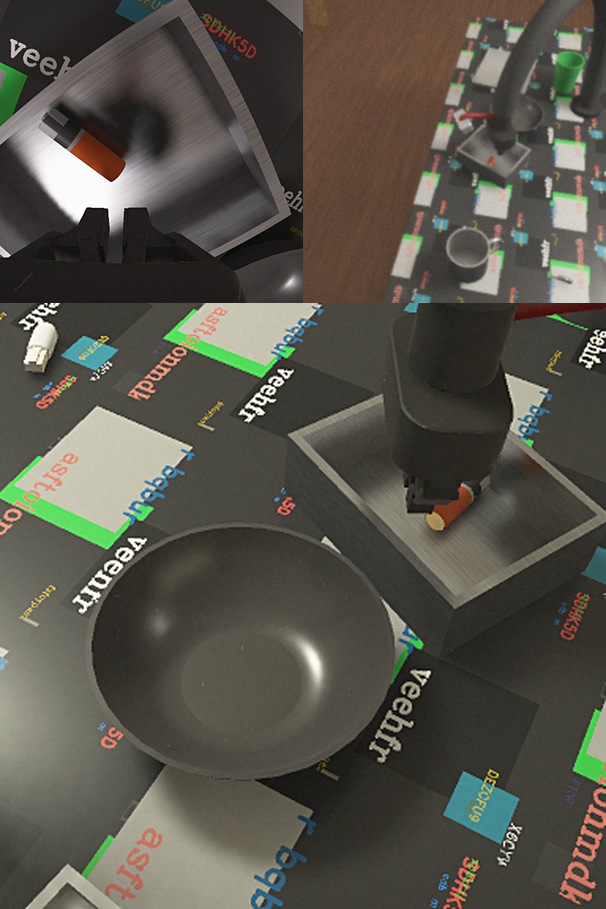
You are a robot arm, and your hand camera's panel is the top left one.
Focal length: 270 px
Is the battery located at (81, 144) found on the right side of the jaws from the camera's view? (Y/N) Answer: N
